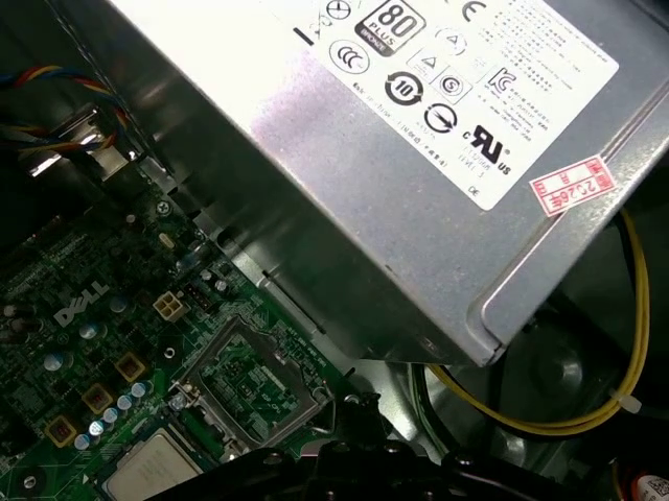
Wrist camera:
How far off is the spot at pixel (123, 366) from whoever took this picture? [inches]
Somewhere near 7 in.
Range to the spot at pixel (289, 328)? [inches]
Around 8 in.
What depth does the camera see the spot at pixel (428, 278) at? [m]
Maybe 0.06 m.
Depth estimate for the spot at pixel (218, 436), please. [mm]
The camera is 183 mm from the spot at pixel (218, 436).
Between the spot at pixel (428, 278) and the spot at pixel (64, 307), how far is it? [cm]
Somewhere around 19 cm.
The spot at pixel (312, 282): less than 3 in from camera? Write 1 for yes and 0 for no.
0
